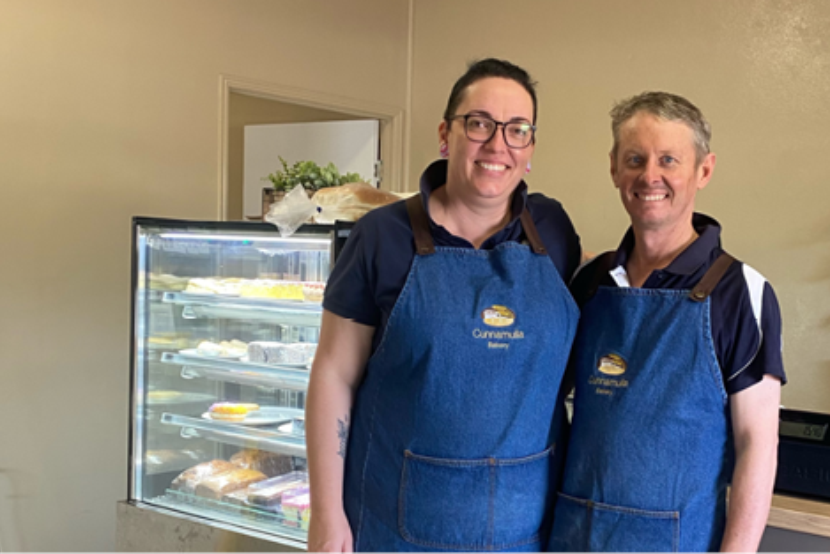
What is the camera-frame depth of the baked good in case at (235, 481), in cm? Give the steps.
Edge pixels: (197, 495), (256, 470)
True span parallel to the image plane ≈ 22.0 cm
Span in the image = √((256 - 197)² + (495 - 470)²) = 64 px
Focal length ≈ 900 px
Distance from the camera = focal length × true span / span in the image = 900 × 22.0 / 64 = 309.4 cm
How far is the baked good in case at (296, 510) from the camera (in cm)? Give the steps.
Edge pixels: (303, 486), (303, 530)
True span parallel to the image plane ≈ 14.2 cm
Span in the image = 530 - 486 = 44 px
Distance from the camera = focal length × true span / span in the image = 900 × 14.2 / 44 = 290.5 cm
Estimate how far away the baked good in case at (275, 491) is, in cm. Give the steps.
Edge pixels: (245, 501), (307, 479)
True span parallel to the image plane ≈ 21.7 cm
Span in the image = √((307 - 245)² + (501 - 479)²) = 66 px
Distance from the camera = focal length × true span / span in the image = 900 × 21.7 / 66 = 295.9 cm
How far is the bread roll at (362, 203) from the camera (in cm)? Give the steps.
Edge pixels: (316, 205), (402, 196)
True span parallel to the image plane ≈ 26.1 cm
Span in the image = √((402 - 316)² + (205 - 196)²) = 86 px
Distance from the camera = focal length × true span / span in the image = 900 × 26.1 / 86 = 273.1 cm
